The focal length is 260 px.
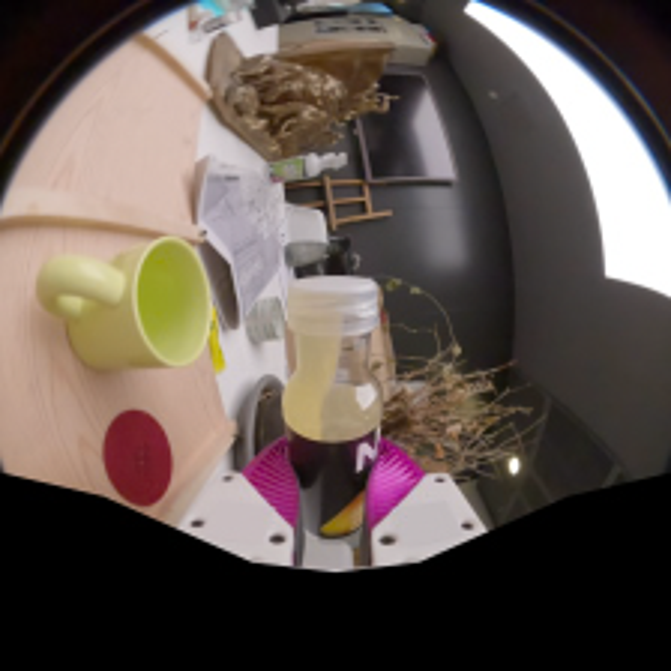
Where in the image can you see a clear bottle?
(334, 375)

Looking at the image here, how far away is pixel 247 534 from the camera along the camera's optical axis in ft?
0.192

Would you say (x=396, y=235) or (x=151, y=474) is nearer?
(x=151, y=474)

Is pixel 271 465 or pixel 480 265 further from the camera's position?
pixel 480 265

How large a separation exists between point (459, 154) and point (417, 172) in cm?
63.3

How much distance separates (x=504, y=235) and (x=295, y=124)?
8.523 ft

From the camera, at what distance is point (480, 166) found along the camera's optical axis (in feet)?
6.592

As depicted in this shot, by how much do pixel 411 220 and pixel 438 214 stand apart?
0.949ft

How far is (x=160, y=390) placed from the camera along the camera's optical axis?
0.209 m

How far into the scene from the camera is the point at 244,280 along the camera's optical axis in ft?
1.384

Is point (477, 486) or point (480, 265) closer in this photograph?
point (480, 265)

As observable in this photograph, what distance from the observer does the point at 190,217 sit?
278 millimetres

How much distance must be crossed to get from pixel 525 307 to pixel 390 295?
1.472 meters

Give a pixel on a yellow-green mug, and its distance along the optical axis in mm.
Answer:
(145,301), 159 mm

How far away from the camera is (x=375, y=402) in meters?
0.104

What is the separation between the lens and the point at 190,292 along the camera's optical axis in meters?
0.161

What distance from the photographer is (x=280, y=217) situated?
709 millimetres

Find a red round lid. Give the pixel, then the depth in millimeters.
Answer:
[139, 453], 155 millimeters

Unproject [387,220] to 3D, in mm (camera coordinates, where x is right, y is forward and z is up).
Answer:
(465, 2212, 1044)

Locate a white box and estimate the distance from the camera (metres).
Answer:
[247,217], 0.470 metres

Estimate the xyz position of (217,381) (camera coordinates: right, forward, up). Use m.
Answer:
(-0.165, 0.330, -0.066)
